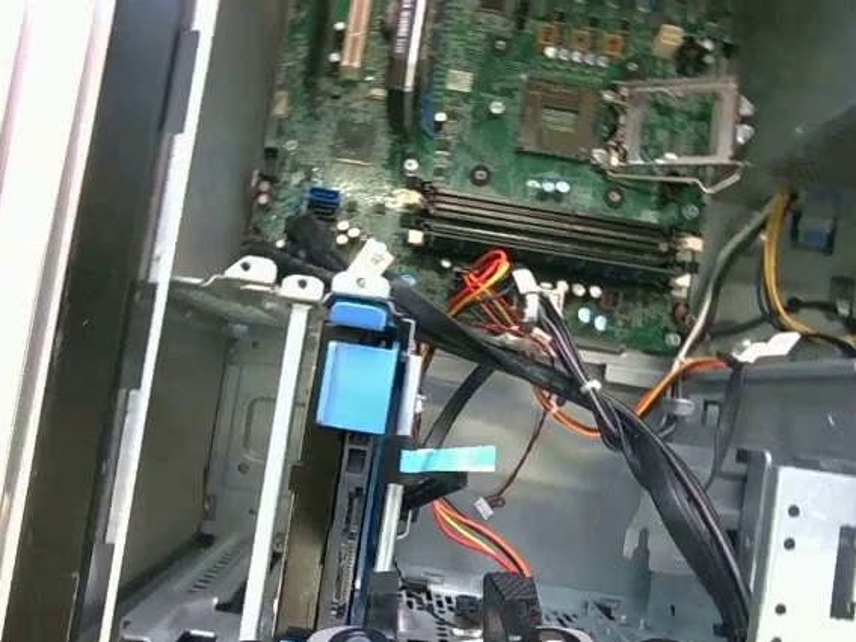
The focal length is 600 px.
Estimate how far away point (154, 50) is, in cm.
16.9
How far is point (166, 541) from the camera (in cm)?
26.1
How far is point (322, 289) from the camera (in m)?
0.184
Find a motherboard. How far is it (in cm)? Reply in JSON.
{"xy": [577, 91], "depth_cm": 32.9}
